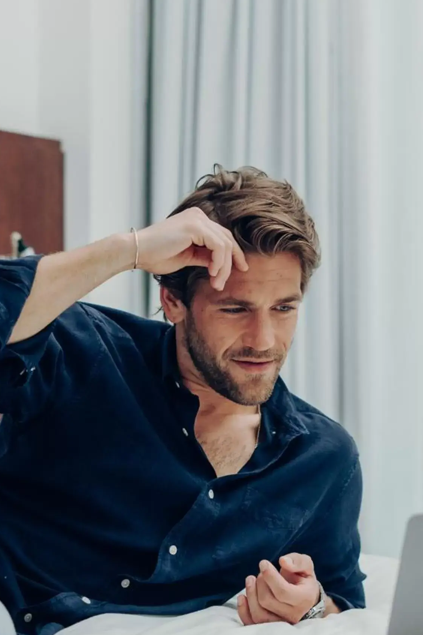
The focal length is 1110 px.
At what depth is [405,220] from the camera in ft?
9.44

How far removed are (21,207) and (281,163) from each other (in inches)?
28.2

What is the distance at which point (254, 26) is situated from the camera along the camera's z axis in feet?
10.3

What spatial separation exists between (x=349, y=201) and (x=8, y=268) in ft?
5.11

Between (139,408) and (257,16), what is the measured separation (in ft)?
5.65

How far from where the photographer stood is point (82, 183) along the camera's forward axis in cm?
325

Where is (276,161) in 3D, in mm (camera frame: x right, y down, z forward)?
(179, -431, 3088)

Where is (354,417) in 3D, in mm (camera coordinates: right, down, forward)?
(371, 260, 2897)

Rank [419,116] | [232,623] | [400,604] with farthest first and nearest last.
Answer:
[419,116], [232,623], [400,604]

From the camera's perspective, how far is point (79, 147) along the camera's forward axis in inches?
129

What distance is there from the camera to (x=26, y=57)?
3.30m

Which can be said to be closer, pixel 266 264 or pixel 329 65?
pixel 266 264

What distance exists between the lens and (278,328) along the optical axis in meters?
1.76

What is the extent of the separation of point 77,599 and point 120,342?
1.37 ft

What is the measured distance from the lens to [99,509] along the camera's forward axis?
1.64 m

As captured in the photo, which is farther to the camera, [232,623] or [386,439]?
[386,439]

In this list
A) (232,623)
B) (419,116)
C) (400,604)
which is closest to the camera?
(400,604)

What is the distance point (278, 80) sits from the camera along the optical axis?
311 cm

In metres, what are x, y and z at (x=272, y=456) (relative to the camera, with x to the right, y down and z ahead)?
(0.10, 0.22, 1.76)

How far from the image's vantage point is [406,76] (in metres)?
2.89

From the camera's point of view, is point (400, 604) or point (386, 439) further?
point (386, 439)

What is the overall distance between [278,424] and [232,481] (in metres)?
0.16

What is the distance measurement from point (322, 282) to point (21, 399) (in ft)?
4.79
